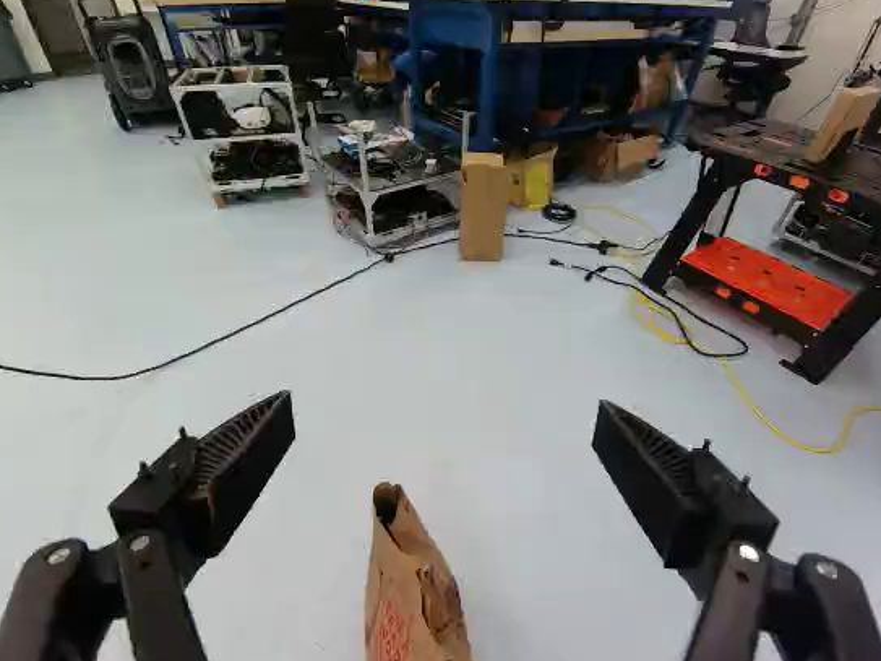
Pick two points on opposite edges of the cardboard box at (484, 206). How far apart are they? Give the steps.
Real size ≈ 19.7 cm
Endpoints: (462, 206), (507, 207)
Size in pixels = √((507 − 462)² + (207 − 206)²) = 45 px
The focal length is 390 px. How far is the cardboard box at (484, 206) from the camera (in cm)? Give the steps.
Depth = focal length × real size / size in pixels = 390 × 19.7 / 45 = 170.7 cm
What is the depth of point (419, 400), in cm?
122.1
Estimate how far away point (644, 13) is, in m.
1.83
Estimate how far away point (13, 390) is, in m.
1.22
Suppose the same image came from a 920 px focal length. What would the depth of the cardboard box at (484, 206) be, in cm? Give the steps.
Depth = focal length × real size / size in pixels = 920 × 19.7 / 45 = 402.8 cm
